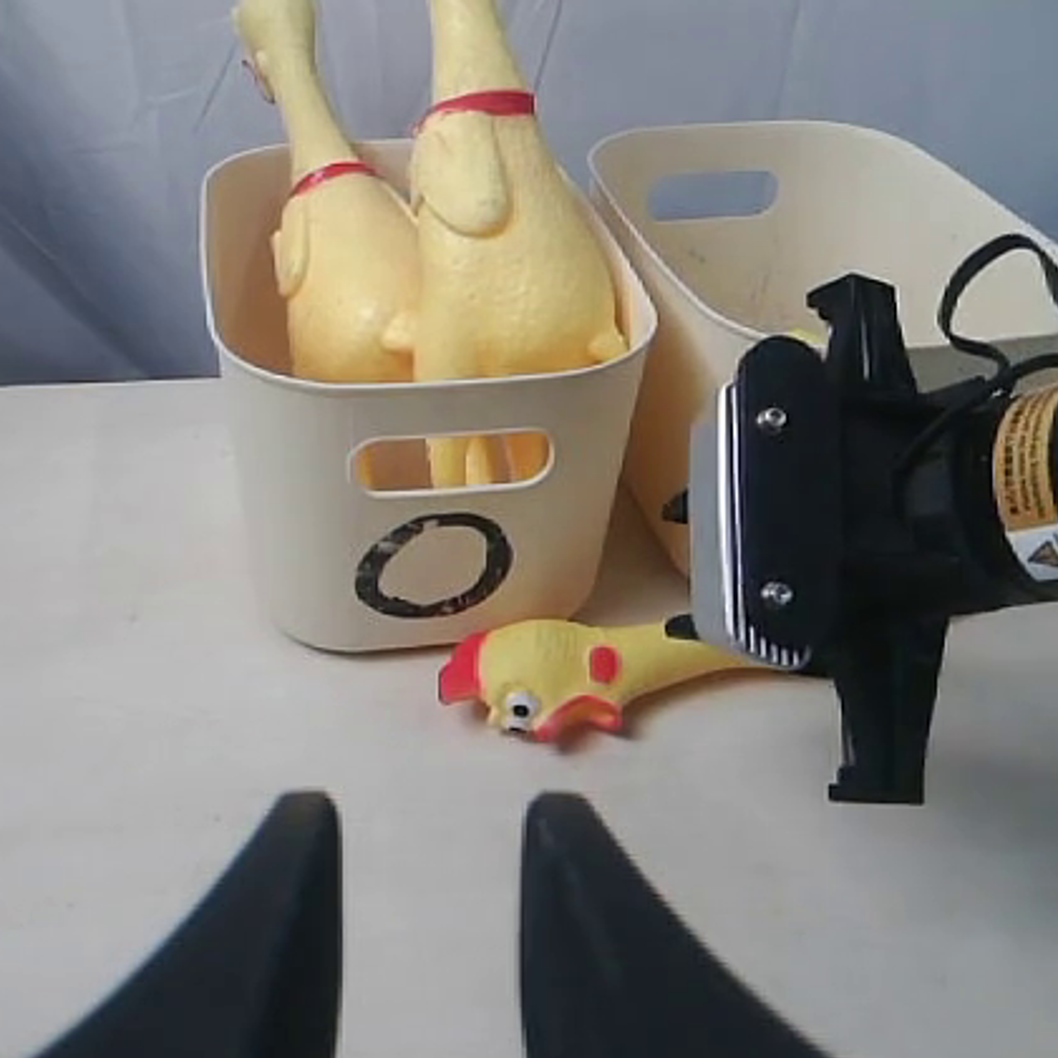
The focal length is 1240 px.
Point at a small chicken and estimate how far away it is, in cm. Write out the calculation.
Position in the image: (545, 678)
Endpoints: (600, 628), (600, 726)
Span in the image = 726 − 628 = 98 px
True span ≈ 4.0 cm
Distance = focal length × true span ÷ span in the image = 1240 × 4.0 ÷ 98 = 50.6 cm
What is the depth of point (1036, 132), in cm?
84.3
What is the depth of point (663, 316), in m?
0.53
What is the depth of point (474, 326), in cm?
50.3
